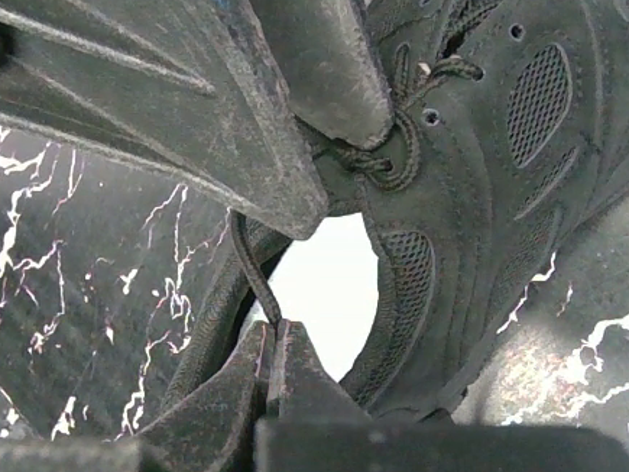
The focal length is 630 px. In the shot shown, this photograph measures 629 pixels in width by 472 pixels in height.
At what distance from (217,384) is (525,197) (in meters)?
0.103

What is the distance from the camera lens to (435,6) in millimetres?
163

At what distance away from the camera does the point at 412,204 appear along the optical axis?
15.6 cm

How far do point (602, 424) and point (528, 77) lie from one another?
0.453 feet

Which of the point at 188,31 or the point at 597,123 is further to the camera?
the point at 597,123

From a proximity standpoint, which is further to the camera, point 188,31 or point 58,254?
point 58,254

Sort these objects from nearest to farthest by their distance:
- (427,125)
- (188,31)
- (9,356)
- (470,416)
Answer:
1. (188,31)
2. (427,125)
3. (470,416)
4. (9,356)

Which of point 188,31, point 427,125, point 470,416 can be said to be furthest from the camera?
point 470,416

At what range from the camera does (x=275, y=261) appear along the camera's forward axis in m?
0.190

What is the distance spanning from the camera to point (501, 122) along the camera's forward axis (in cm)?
15.7

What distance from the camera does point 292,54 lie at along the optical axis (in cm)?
13.5

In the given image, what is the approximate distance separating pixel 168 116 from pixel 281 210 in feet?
0.094

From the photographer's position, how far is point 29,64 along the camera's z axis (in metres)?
0.125

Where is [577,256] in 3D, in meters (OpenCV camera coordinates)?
(0.096, 0.008, 0.228)

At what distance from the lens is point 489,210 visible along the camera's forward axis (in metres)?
0.161

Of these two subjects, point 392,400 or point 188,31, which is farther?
point 392,400

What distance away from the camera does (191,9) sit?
0.104m

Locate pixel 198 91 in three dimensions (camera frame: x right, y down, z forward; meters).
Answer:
(-0.021, -0.026, 0.116)

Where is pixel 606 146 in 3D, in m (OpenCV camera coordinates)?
(0.080, -0.024, 0.173)

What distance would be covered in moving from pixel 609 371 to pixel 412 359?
9.3 cm

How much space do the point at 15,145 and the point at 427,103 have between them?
30.2 cm

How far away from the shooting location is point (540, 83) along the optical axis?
0.160m

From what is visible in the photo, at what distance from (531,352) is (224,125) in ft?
0.552
